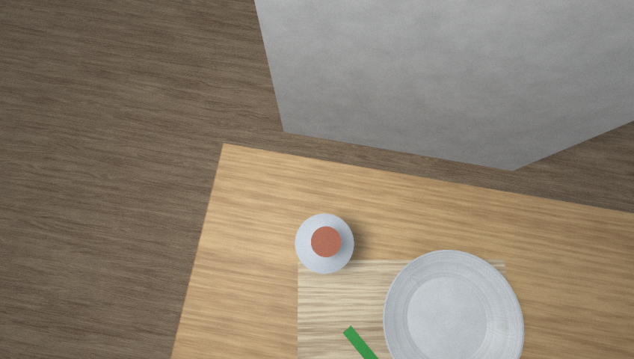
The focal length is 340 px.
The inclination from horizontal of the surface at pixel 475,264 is 33°.
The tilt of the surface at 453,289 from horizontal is 0°.
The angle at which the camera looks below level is 77°.
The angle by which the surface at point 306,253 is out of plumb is 36°.
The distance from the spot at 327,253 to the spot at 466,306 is 10 inches.
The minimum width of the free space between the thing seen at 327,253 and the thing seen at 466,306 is 3 inches.
